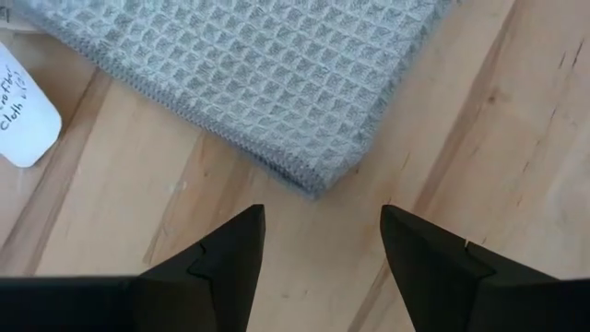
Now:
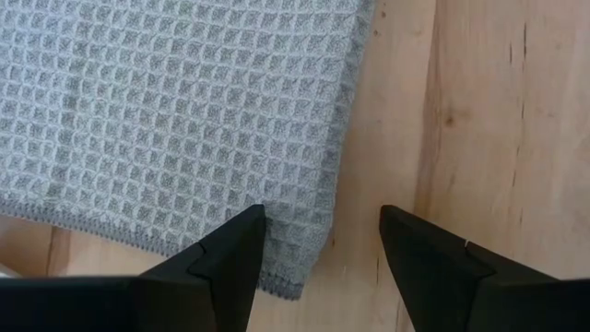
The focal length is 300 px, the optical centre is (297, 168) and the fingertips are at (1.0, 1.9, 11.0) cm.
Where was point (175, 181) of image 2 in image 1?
[235, 67]
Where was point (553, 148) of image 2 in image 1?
[565, 152]
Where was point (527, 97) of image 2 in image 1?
[562, 101]
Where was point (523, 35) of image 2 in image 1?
[578, 48]
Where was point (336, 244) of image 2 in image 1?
[359, 173]
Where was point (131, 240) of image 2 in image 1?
[172, 105]
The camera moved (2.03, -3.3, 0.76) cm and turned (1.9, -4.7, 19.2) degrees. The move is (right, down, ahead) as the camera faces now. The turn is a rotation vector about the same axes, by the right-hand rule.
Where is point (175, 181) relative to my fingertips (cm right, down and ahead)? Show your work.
Same point in image 1: (235, 67)
Lens distortion: small
With the camera's turn undone = (235, 67) rotated by (-1.9, 4.7, -19.2) degrees = (233, 101)
Shift in y = 101 - 181 = -80 px
Pixels from centre = 101 - 168 = -67 px
Depth = (focal length · move down - pixels from centre · move ahead) / shift = (300 · (-3.3) - (-67) · 0.76) / (-80) = (-990 - (-50.92)) / (-80) = -939.08 / (-80) = 11.7 cm
Right of the camera = (x - centre x) · depth / focal length = (175 - 297) · 11.7 / 300 = -4.8 cm
Down from the camera = (y - centre y) · depth / focal length = (181 - 168) · 11.7 / 300 = 0.5 cm
Offset = (right, down, depth) - fingertips = (-4.8, 0.5, 11.7) - (1.0, 1.9, 11.0) = (-5.8, -1.4, 0.7) cm
Would the fingertips close on that exact spot? no
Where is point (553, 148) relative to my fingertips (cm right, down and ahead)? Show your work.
Same point in image 1: (565, 152)
Lens distortion: small
With the camera's turn undone = (565, 152) rotated by (-1.9, 4.7, -19.2) degrees = (590, 63)
Shift in y = 63 - 148 = -85 px
Pixels from centre = 63 - 168 = -105 px
Depth = (focal length · move down - pixels from centre · move ahead) / shift = (300 · (-3.3) - (-105) · 0.76) / (-85) = (-990 - (-79.8)) / (-85) = -910.2 / (-85) = 10.7 cm
Right of the camera ≈ 9.3 cm
Down from the camera ≈ -0.7 cm
Offset = (right, down, depth) - fingertips = (9.3, -0.7, 10.7) - (1.0, 1.9, 11.0) = (8.3, -2.6, -0.3) cm
Would the fingertips close on that exact spot? no
